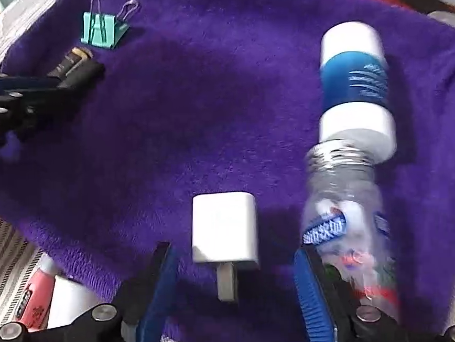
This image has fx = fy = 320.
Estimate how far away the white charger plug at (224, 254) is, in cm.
13.0
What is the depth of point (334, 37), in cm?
16.1
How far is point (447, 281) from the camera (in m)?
0.10
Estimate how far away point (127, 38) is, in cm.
23.2
